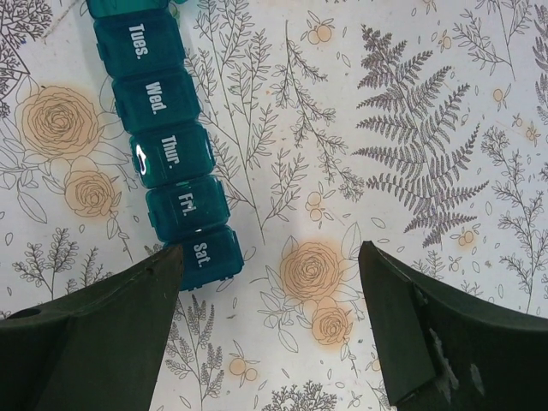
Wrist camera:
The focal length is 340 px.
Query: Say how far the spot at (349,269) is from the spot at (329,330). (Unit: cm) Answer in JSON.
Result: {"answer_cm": 4.4}
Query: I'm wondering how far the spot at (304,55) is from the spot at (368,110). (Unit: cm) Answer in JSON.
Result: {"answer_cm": 5.5}
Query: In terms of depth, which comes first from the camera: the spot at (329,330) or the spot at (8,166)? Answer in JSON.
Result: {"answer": "spot at (8,166)"}
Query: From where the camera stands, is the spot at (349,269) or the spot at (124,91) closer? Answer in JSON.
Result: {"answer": "spot at (124,91)"}
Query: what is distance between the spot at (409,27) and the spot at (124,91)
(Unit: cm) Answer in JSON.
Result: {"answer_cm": 18.6}
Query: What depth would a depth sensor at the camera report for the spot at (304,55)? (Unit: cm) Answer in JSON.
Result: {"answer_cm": 20.9}
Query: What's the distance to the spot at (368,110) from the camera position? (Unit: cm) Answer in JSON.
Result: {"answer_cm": 22.2}
